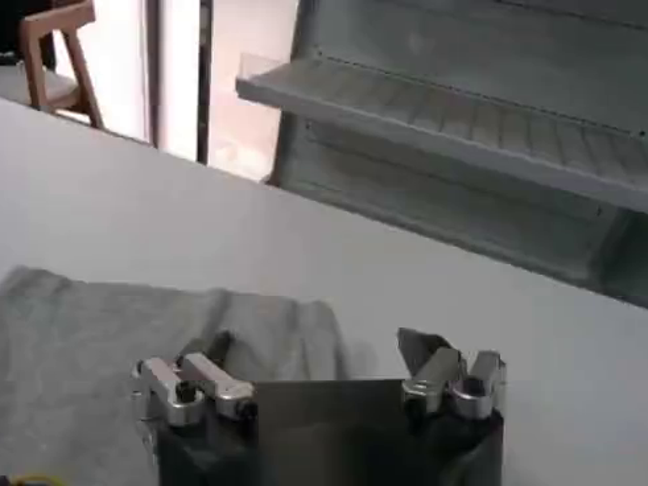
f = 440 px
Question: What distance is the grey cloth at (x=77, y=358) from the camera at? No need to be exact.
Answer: 20 cm

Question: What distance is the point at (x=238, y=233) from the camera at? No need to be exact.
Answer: 31 cm

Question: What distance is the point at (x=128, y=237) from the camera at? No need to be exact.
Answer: 28 cm

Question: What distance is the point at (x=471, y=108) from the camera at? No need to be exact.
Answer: 96 cm

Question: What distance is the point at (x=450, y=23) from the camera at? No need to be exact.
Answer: 106 cm

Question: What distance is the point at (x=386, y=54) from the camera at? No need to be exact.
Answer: 114 cm

